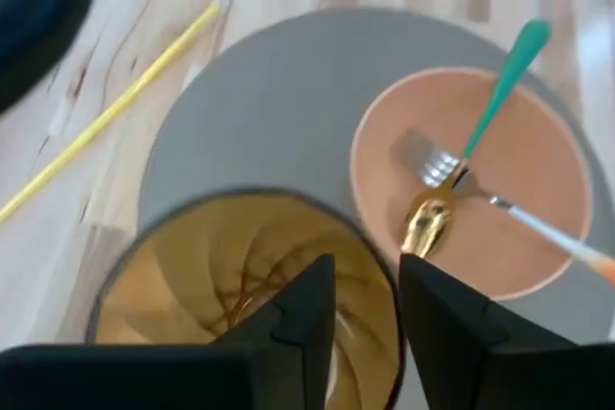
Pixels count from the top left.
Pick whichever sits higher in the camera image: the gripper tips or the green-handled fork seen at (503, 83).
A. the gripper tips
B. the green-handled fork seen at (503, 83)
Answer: B.
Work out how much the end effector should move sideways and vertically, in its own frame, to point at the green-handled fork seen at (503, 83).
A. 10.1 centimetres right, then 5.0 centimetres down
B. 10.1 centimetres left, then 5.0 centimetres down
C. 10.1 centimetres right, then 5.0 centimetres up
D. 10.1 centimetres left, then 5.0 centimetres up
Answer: C.
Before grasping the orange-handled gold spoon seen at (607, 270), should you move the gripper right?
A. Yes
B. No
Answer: A.
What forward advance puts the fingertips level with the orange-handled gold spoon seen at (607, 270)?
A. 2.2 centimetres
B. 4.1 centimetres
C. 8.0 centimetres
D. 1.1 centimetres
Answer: C.
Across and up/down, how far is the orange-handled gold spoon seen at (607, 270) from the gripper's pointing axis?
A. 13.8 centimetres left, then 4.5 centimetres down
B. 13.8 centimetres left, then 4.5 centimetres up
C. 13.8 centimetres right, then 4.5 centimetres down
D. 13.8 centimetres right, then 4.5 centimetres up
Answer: C.
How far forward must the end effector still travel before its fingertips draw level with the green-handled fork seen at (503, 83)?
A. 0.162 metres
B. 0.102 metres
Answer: A.
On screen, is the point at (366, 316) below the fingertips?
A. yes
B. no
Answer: A.
